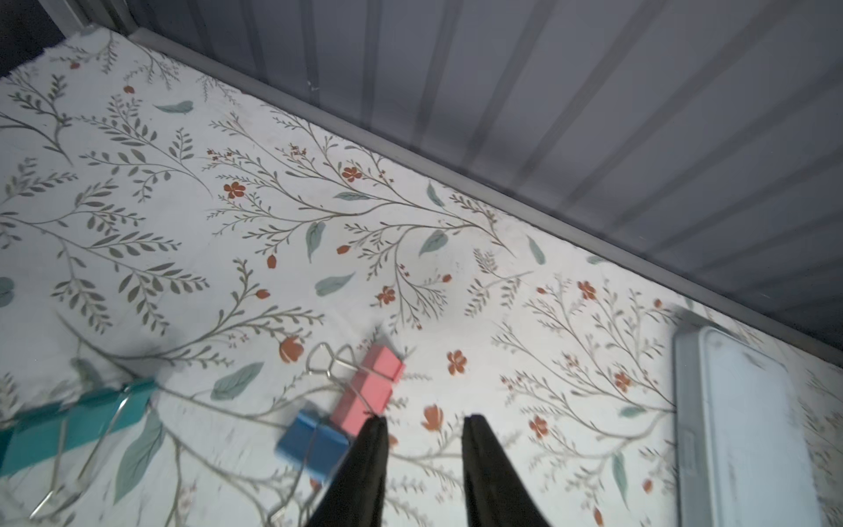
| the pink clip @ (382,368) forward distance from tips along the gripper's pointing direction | 8.2 cm |
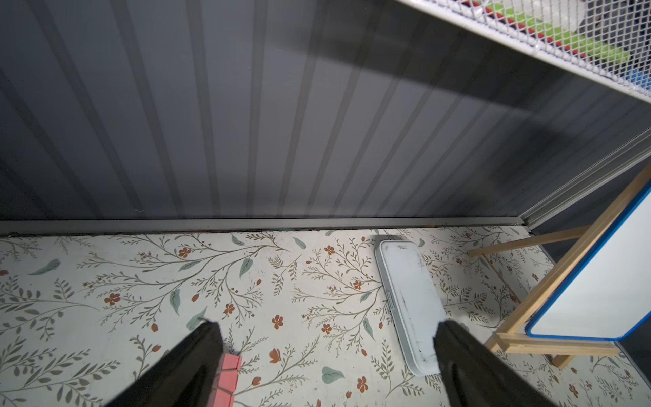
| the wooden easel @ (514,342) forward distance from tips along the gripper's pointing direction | 14.1 cm |
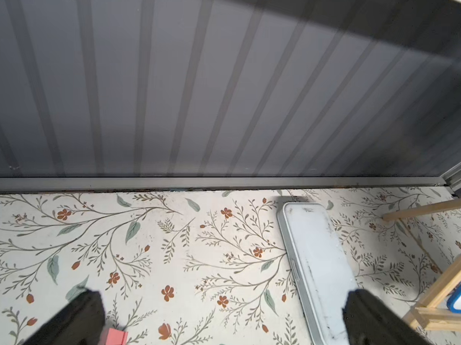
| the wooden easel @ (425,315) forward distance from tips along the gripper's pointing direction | 14.1 cm |
